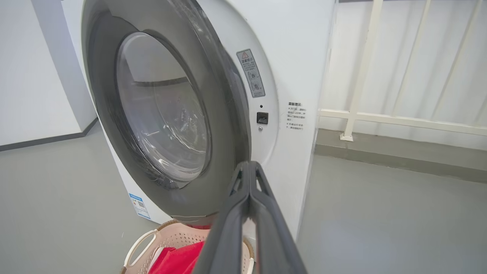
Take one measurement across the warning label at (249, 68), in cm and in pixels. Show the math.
True span ≈ 8.4 cm
Opposite edges: (243, 50), (260, 96)
Apparent span = √((260 − 243)² + (96 − 50)²) = 49 px
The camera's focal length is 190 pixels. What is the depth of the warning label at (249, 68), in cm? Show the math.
Distance from the camera = focal length × true span / apparent span = 190 × 8.4 / 49 = 32.6 cm
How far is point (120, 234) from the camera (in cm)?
70.6
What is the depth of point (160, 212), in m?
0.656
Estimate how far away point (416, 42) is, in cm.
88.6
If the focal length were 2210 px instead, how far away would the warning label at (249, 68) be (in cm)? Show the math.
Distance from the camera = focal length × true span / apparent span = 2210 × 8.4 / 49 = 378.9 cm
